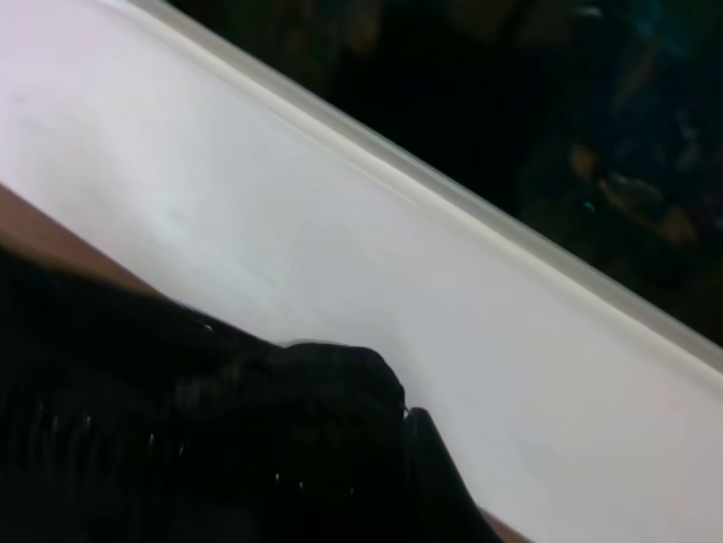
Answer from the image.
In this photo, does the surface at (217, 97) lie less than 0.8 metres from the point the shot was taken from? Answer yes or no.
yes
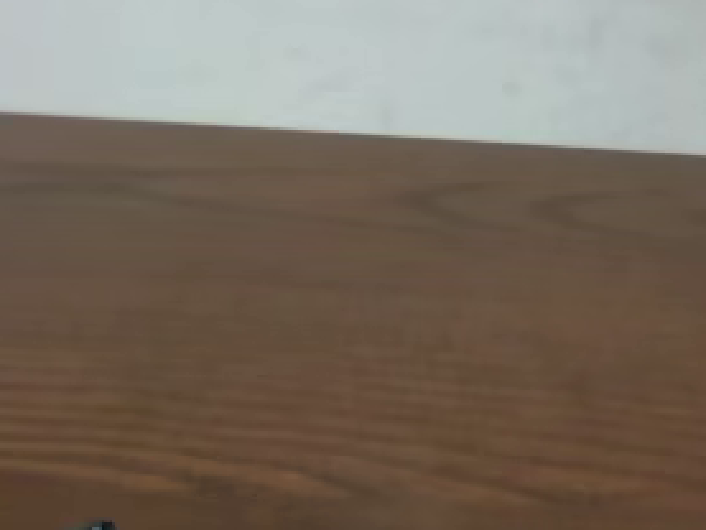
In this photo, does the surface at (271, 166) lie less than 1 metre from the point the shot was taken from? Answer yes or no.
yes
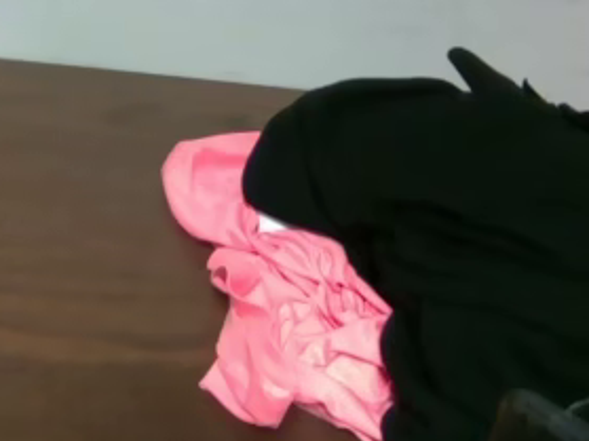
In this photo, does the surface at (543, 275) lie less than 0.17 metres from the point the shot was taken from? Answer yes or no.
no
